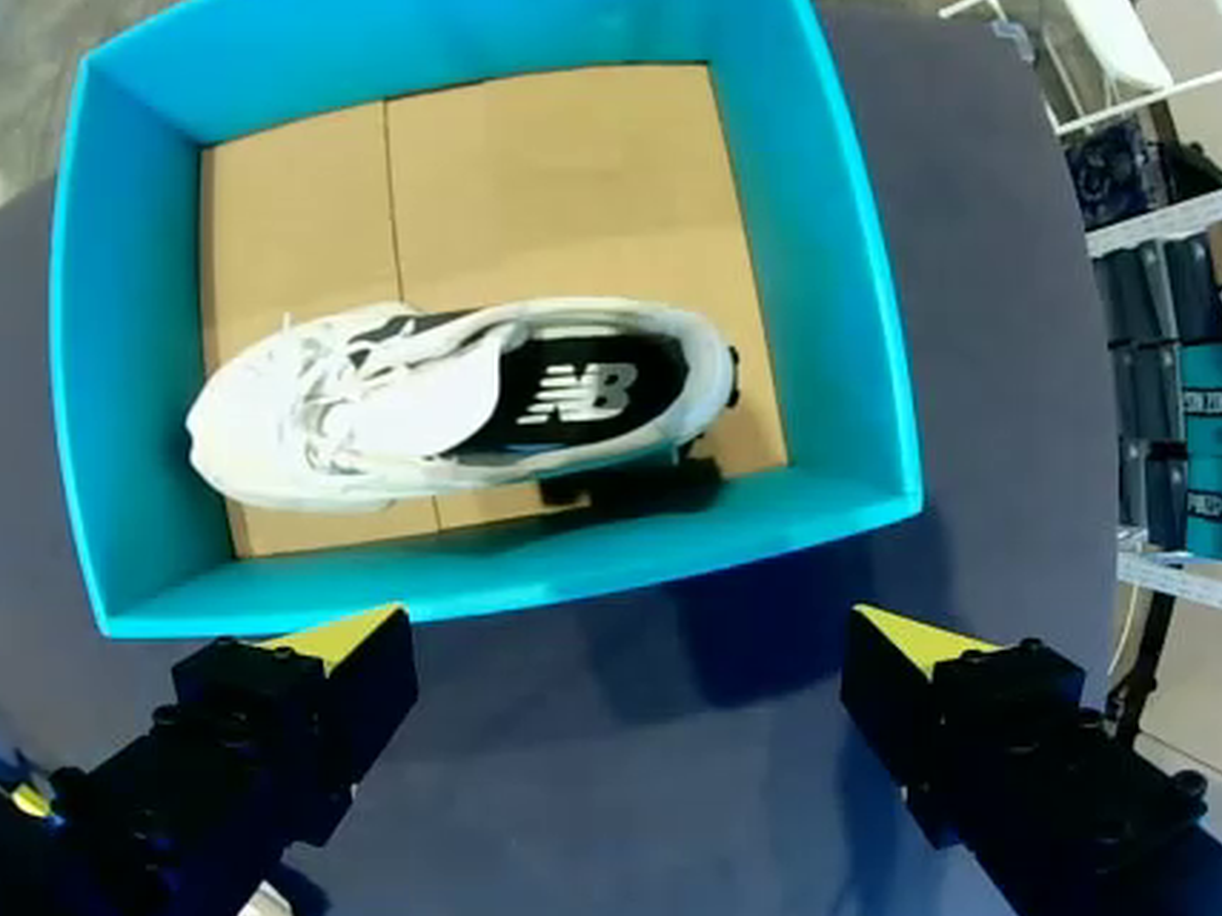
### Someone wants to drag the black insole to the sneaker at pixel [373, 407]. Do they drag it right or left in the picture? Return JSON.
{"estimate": "left"}

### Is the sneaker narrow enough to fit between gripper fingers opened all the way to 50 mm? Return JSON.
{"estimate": false}

